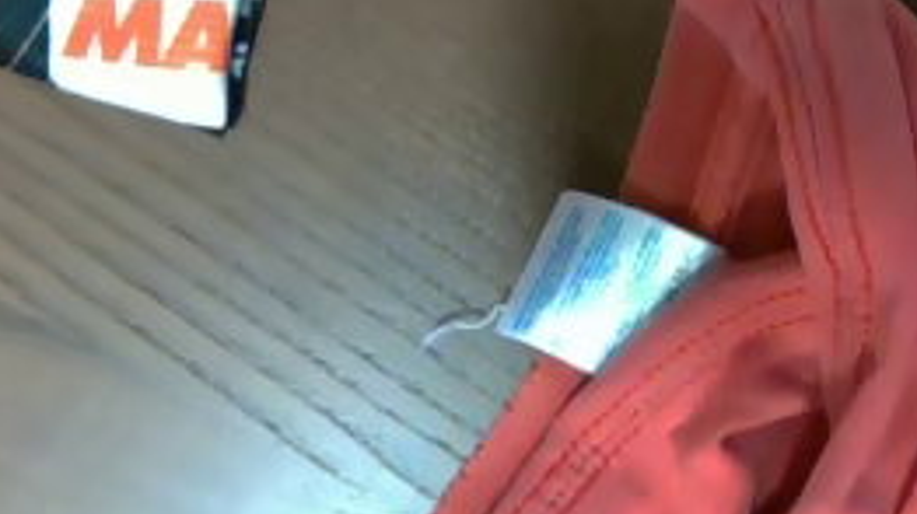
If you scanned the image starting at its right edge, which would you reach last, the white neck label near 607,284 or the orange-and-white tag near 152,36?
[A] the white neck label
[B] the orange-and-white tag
B
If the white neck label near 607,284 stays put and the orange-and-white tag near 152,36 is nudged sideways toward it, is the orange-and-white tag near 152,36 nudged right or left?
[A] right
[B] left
A
